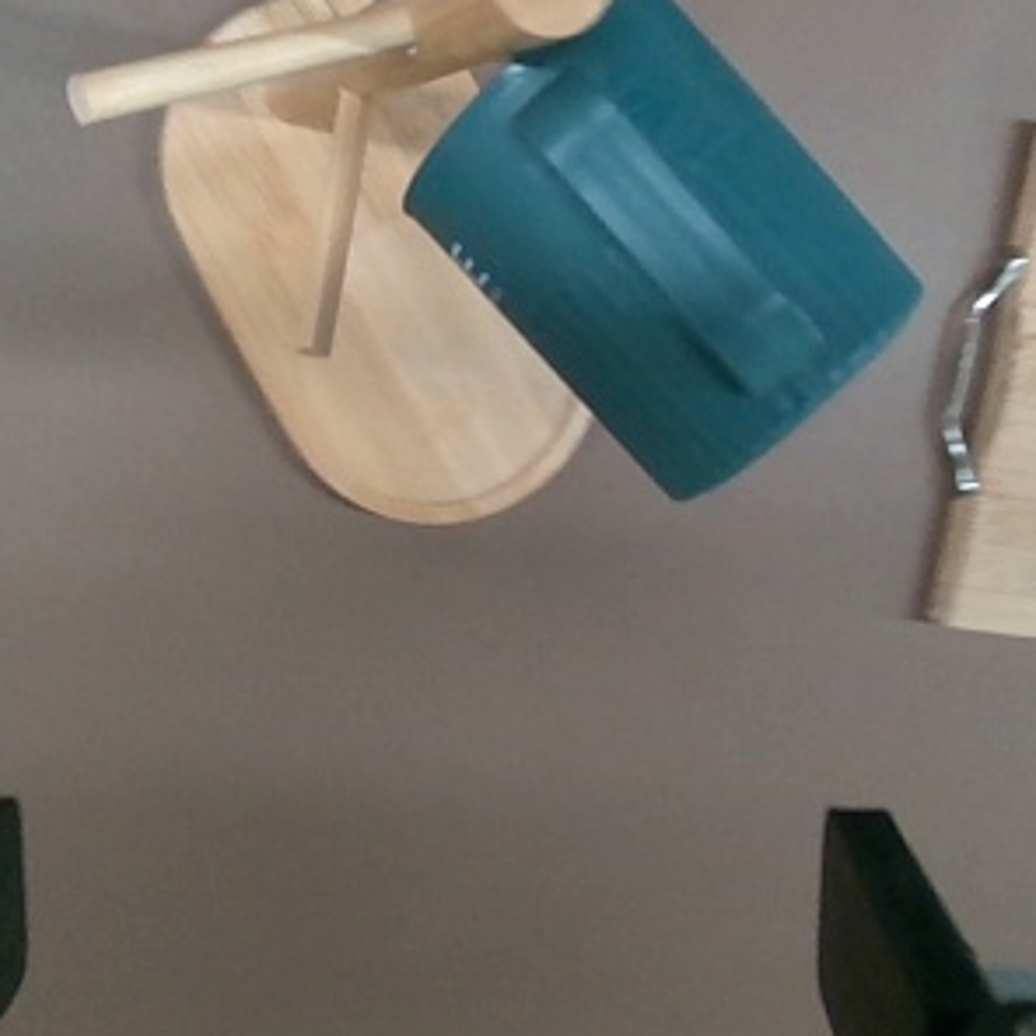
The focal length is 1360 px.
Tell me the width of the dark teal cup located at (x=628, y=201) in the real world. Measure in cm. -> 9.4 centimetres
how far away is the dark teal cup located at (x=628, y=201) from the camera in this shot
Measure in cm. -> 26.4 centimetres
